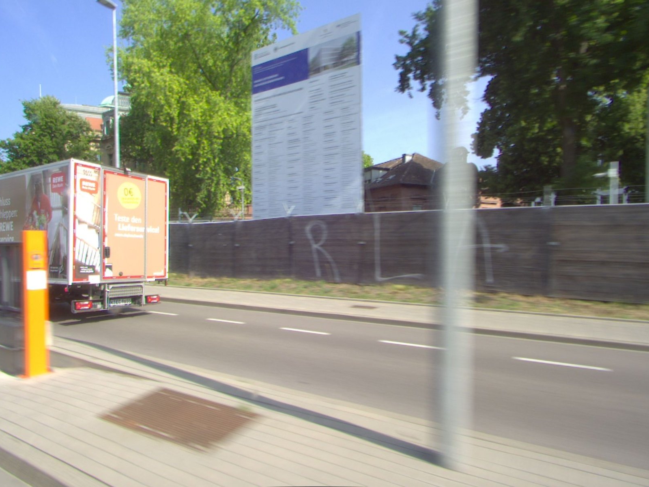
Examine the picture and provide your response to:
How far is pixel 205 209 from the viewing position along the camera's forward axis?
1236 inches

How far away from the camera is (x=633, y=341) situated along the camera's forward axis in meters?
6.26

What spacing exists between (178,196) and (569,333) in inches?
316

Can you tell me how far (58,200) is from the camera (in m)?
7.37

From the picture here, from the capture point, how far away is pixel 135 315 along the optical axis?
857 cm

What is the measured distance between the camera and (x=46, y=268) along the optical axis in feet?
15.1

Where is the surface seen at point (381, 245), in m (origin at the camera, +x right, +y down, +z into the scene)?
(1.64, 0.07, 11.64)

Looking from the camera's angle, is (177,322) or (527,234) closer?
(177,322)

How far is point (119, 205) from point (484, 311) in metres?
7.86

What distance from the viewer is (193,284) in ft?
44.6

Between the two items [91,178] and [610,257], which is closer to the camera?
[91,178]

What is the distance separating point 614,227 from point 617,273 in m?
0.96

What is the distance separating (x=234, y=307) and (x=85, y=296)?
3.38 m

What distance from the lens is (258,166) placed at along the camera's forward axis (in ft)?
53.6

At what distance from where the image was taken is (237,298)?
10848mm

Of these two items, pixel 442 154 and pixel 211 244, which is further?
pixel 211 244

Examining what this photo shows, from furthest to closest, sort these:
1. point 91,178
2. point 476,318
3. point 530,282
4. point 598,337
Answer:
1. point 530,282
2. point 476,318
3. point 91,178
4. point 598,337

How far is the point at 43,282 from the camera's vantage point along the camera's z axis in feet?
14.9

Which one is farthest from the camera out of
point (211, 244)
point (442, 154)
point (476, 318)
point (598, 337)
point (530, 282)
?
point (211, 244)

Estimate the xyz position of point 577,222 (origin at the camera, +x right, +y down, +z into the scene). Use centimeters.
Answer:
(575, -45, 923)

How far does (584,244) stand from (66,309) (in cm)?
1222

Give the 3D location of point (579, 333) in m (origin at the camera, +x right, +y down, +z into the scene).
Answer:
(4.31, 1.46, 6.82)

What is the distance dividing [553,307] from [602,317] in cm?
93
